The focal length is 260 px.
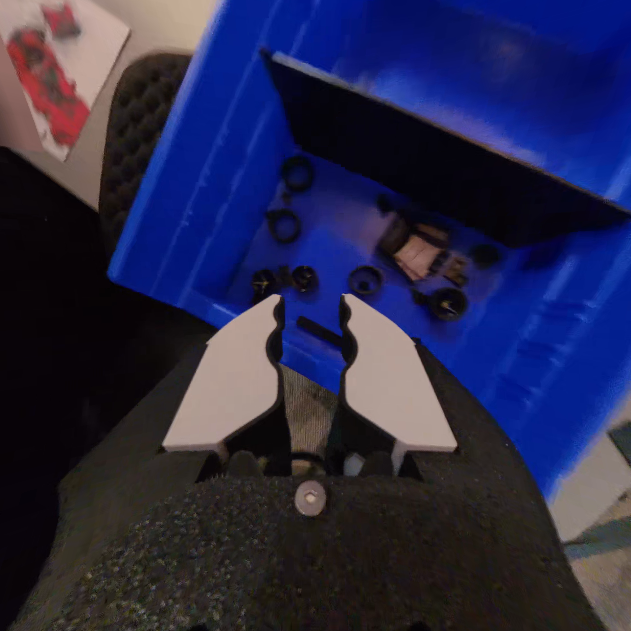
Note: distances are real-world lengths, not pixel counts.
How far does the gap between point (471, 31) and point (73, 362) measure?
1.383 feet

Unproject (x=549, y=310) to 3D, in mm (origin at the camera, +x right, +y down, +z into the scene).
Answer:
(127, -3, 144)

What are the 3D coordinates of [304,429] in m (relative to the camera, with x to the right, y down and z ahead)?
(-0.040, 0.408, 0.951)

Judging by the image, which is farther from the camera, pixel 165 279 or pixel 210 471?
pixel 165 279

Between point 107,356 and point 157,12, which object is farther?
point 107,356

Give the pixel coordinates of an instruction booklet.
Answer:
(51, 78)

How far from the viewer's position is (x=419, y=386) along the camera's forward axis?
0.256 ft

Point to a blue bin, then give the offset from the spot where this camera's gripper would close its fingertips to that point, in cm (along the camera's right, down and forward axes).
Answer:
[204, 191], offset (-6.0, -6.0, 0.3)

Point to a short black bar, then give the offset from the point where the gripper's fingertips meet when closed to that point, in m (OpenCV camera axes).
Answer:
(317, 329), offset (0.004, 0.020, 0.068)

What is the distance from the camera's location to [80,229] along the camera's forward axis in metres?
0.24

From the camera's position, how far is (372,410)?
0.07 meters

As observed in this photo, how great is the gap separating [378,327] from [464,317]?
0.13m

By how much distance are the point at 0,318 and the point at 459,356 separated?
1.081 ft

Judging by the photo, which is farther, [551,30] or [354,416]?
[551,30]

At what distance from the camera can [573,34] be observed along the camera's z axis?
174 mm

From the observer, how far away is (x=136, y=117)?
20.5 cm

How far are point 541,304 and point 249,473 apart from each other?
0.569 feet

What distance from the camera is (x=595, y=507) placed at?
201 millimetres

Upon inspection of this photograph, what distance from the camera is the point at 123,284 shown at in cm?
13.1

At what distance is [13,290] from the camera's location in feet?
0.63
